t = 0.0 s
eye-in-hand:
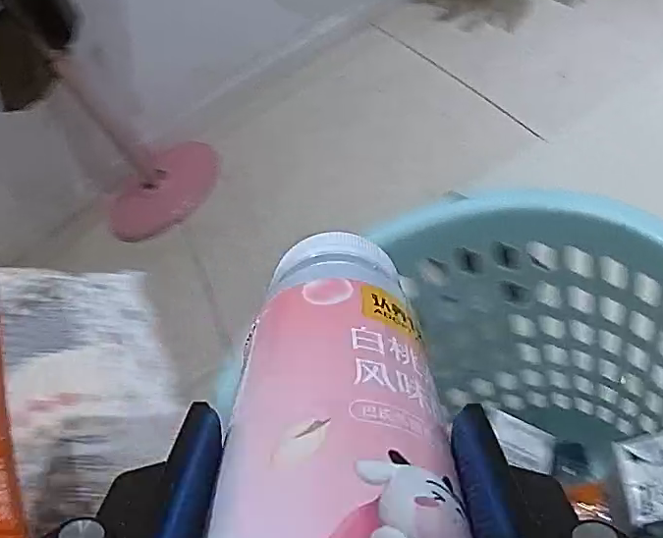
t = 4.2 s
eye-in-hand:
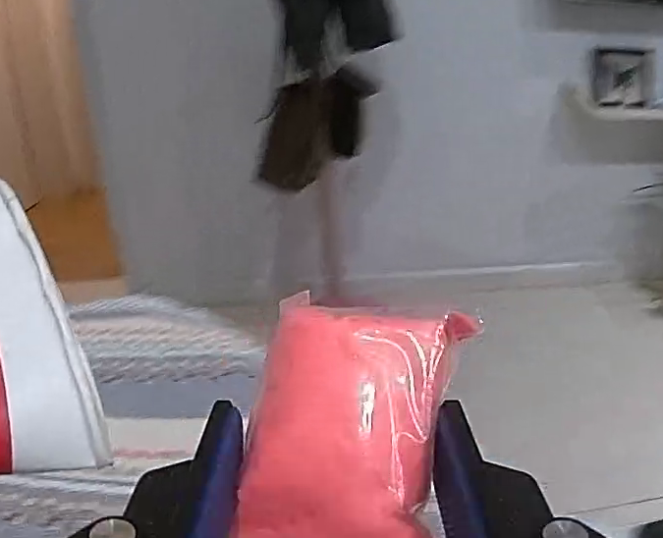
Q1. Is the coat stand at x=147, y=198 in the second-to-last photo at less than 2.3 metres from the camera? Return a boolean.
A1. true

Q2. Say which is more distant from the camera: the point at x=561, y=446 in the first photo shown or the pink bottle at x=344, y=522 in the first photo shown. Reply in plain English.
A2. The point at x=561, y=446 in the first photo shown is more distant.

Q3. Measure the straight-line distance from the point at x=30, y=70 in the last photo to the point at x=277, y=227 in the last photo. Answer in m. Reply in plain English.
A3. The distance is about 2.09 metres.

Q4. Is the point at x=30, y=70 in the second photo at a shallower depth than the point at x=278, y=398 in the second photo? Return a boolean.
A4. false

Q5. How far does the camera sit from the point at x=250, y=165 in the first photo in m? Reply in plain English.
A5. 1.64 metres, roughly.

